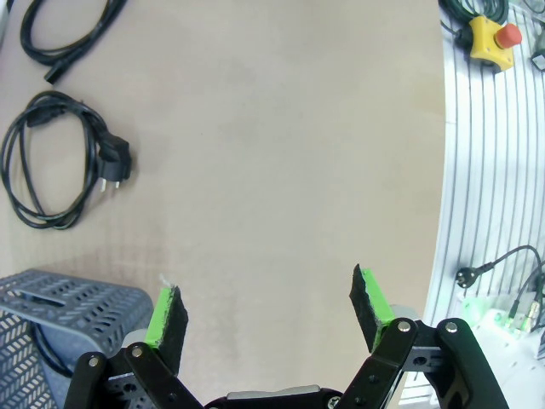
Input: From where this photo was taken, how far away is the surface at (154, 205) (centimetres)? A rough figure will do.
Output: 30 centimetres, roughly.
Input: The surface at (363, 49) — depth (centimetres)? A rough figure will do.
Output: The camera is 28 centimetres from the surface at (363, 49).
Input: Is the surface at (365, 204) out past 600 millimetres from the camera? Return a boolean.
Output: False
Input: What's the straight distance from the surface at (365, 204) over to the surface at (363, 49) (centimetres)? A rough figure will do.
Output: About 16 centimetres, straight-line.
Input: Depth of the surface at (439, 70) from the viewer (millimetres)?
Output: It's 284 millimetres away.
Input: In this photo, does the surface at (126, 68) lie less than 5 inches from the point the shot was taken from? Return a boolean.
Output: False
